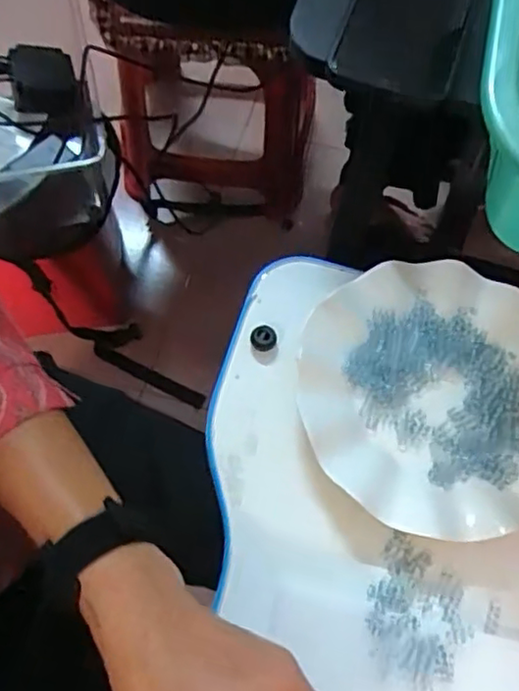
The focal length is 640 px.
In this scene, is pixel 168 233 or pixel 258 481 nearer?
pixel 258 481

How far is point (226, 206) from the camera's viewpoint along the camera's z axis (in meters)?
1.21

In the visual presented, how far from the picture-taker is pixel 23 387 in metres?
0.37

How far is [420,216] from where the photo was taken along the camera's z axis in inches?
46.48

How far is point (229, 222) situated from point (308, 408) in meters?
0.92

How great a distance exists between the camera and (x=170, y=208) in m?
1.21

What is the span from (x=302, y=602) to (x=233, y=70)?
2.556ft

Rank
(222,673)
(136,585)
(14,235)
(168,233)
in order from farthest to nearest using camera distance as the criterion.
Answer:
(168,233) → (14,235) → (136,585) → (222,673)

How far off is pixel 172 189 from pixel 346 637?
957 millimetres

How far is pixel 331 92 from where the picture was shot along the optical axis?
1.21 meters

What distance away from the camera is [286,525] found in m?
0.40

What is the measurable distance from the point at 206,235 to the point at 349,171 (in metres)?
0.32

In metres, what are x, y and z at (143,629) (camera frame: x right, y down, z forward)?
(-0.055, 0.134, 0.303)

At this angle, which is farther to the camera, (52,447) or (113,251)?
(113,251)

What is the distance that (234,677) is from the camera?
0.29 m

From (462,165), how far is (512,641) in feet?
2.75

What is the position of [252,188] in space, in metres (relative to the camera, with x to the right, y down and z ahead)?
(-0.013, -0.295, 1.197)

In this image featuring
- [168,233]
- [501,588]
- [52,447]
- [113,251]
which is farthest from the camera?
[168,233]

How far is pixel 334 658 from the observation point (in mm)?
370

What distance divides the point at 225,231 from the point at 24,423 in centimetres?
97.7

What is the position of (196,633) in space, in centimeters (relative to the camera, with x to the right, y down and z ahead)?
(-2.9, 13.5, 30.2)

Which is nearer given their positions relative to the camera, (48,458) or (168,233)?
(48,458)

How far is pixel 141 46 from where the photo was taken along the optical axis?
900 millimetres
